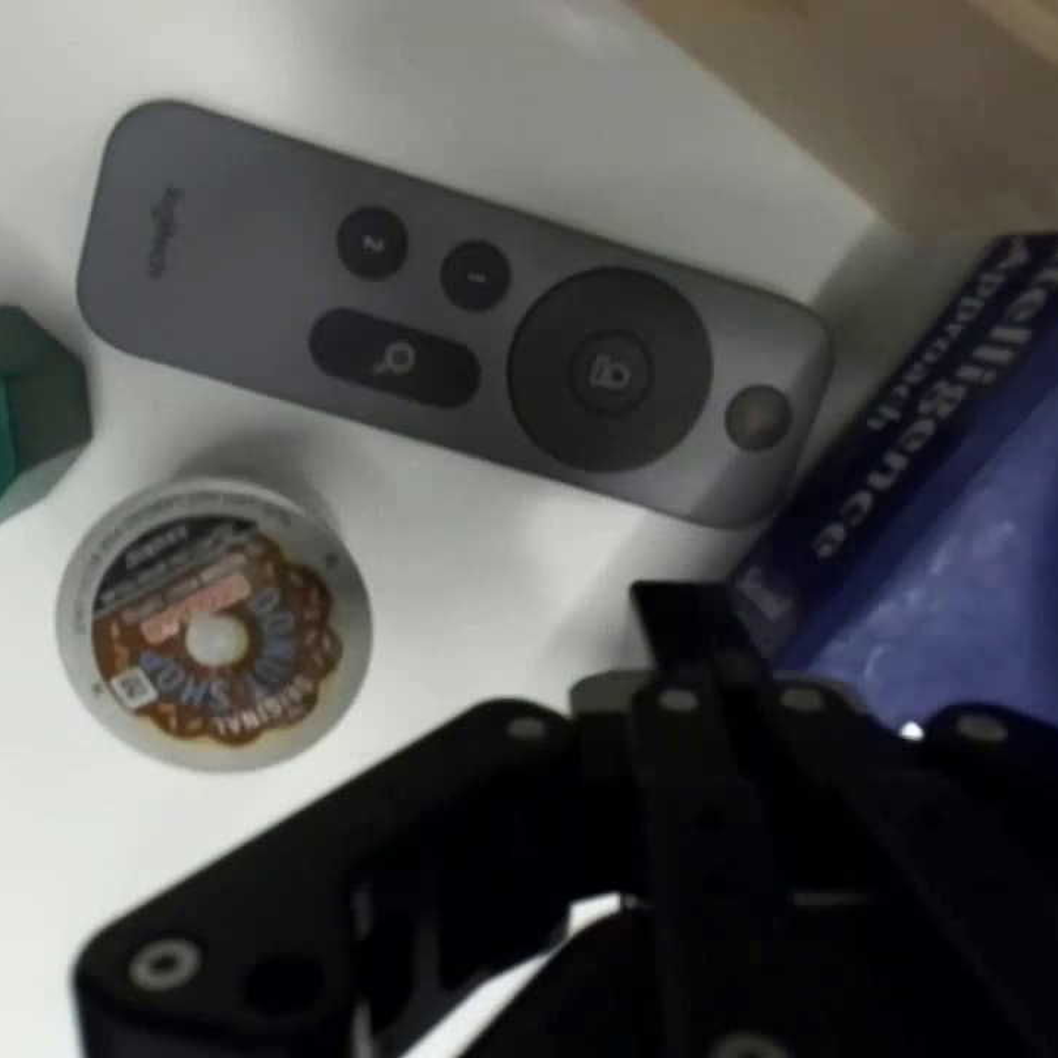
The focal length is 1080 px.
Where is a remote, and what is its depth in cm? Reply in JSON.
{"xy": [294, 274], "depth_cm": 20.1}
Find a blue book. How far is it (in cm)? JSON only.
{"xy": [1019, 553], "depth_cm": 17.9}
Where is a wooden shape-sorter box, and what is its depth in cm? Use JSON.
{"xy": [1013, 115], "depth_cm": 13.8}
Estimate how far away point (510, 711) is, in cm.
12.1
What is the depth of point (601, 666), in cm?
22.8
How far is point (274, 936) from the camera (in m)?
0.089
